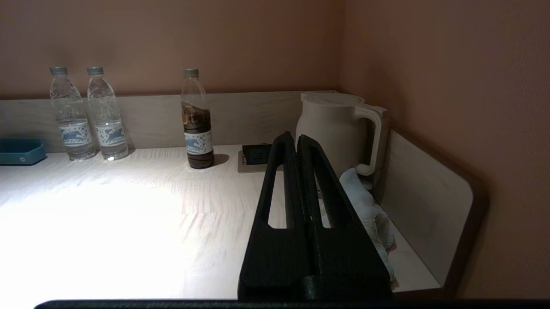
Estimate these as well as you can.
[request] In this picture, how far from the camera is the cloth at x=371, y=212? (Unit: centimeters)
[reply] 39.2 cm
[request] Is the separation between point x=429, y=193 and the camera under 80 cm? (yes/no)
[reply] yes
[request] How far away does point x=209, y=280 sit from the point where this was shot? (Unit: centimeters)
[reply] 37.3 cm
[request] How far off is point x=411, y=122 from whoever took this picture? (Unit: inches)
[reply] 17.1 in
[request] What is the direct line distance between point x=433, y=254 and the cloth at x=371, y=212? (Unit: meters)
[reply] 0.097 m
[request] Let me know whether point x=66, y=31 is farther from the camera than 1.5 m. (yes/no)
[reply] no
